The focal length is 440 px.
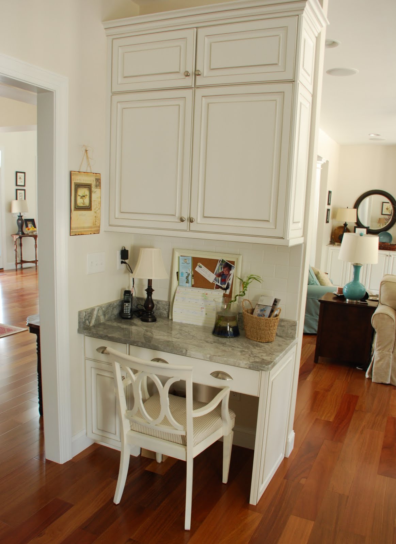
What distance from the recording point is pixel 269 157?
7.44ft

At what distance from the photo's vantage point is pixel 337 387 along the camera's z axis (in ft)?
13.3

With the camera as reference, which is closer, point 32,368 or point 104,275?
point 104,275

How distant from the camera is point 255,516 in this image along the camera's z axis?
87.8 inches

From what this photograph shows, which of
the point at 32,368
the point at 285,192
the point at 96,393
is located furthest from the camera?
the point at 32,368

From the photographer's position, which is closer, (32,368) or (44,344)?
(44,344)

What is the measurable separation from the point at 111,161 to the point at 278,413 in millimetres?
1792

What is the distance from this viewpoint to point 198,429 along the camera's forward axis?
2188mm

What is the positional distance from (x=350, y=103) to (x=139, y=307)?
382 centimetres

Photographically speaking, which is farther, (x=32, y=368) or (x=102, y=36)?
(x=32, y=368)

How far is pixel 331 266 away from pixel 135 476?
6.85 metres

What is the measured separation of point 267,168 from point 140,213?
821mm

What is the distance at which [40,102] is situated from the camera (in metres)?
2.32

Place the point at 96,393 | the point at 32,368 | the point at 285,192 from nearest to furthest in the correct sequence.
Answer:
the point at 285,192 < the point at 96,393 < the point at 32,368

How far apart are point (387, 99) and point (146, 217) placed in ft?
12.3

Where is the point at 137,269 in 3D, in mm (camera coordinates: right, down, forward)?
(-383, -18, 2738)

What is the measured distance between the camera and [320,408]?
3.58 meters

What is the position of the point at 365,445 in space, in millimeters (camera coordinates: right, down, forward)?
(1159, 1208, 3025)

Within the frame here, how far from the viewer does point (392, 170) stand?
8.37 metres

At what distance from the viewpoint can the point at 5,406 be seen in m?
3.26

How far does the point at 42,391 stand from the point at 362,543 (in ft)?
7.07

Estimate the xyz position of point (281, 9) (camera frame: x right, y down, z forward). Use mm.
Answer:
(412, -1296, 2152)

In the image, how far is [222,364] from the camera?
7.52ft
